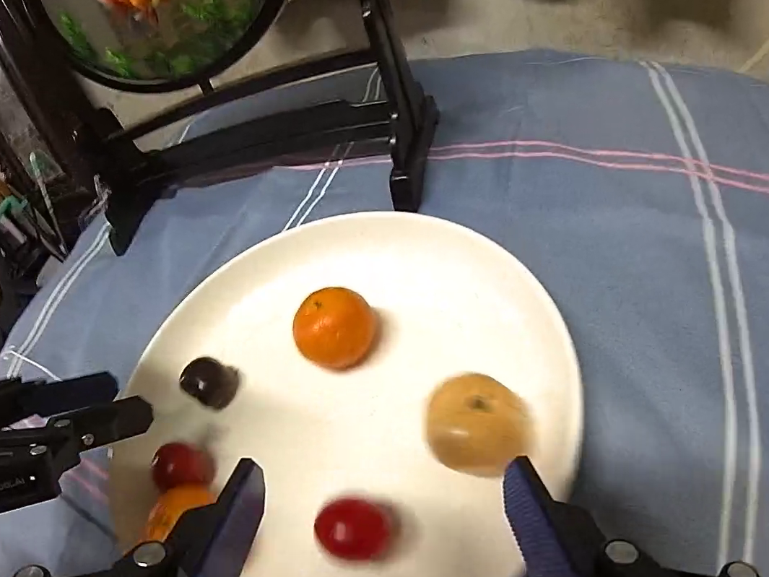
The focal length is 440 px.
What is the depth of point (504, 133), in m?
0.32
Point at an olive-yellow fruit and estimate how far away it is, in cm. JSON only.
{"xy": [478, 426], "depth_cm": 17.2}
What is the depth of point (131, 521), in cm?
20.1
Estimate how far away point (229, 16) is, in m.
0.26
